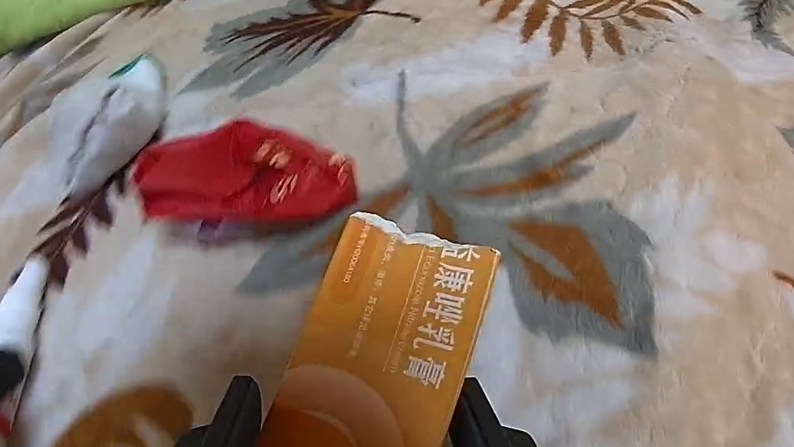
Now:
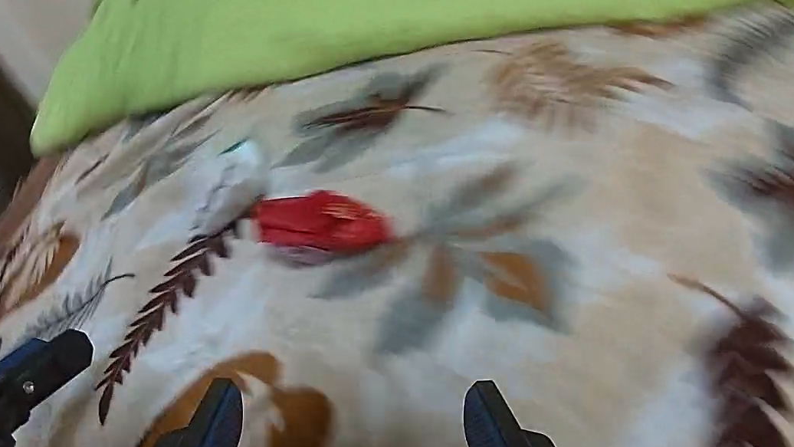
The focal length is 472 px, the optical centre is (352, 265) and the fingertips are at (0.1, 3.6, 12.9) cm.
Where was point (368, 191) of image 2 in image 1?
[318, 122]
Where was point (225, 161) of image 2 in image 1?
[108, 86]
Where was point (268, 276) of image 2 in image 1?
[168, 258]
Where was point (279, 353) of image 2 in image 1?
[186, 388]
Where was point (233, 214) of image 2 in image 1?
[117, 161]
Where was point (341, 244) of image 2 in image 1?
[279, 206]
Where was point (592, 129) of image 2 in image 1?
[636, 55]
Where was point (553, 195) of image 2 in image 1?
[602, 141]
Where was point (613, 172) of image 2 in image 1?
[681, 116]
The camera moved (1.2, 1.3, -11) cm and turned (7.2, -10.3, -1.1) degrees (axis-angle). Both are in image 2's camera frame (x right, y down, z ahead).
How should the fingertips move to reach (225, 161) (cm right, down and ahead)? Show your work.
In image 1: (108, 86)
Lens distortion: too large to triangulate
Estimated depth ≈ 33.3 cm
Right of the camera ≈ -9.3 cm
Down from the camera ≈ -7.7 cm
Offset = (right, down, depth) - fingertips = (-9.3, -7.7, 33.3) - (0.1, 3.6, 12.9) = (-9.4, -11.3, 20.4) cm
Would closing now pinch that exact spot? no
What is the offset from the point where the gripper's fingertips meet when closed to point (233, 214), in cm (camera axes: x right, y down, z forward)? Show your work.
In image 1: (117, 161)
Lens distortion: too large to triangulate
Estimated depth ≈ 35.2 cm
Right of the camera ≈ -9.1 cm
Down from the camera ≈ -4.0 cm
Offset = (right, down, depth) - fingertips = (-9.1, -4.0, 35.2) - (0.1, 3.6, 12.9) = (-9.2, -7.6, 22.3) cm
Would closing now pinch that exact spot? no
